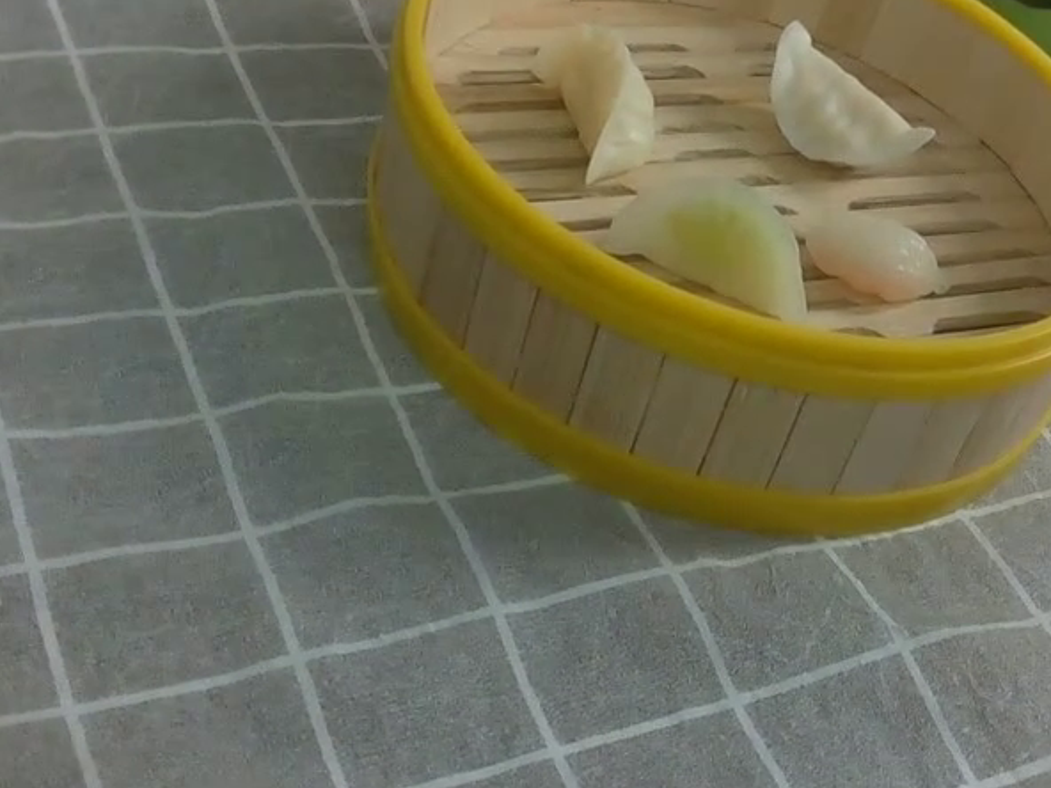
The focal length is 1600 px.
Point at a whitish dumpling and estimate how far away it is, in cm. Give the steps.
Position in the image: (840, 123)
Opposite edges: (772, 66), (889, 160)
Size in pixels = sqrt((889 - 772)^2 + (160 - 66)^2) = 150 px
Physical size ≈ 4.7 cm
Distance from the camera = focal length * physical size / size in pixels = 1600 * 4.7 / 150 = 50.1 cm
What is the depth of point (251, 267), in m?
0.447
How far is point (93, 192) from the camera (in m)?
0.450
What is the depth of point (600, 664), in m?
0.390
